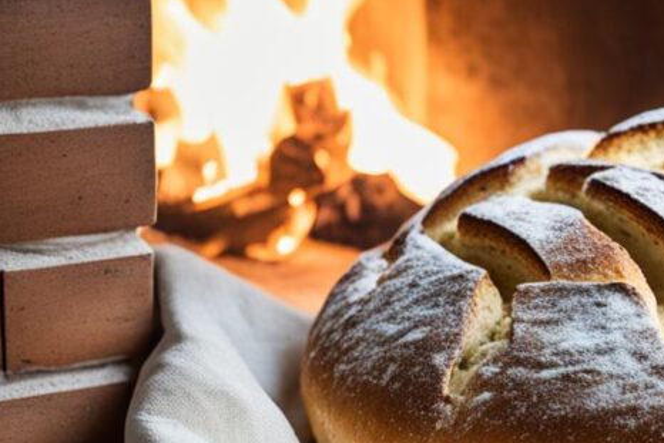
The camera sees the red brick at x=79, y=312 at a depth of 98.3 centimeters.
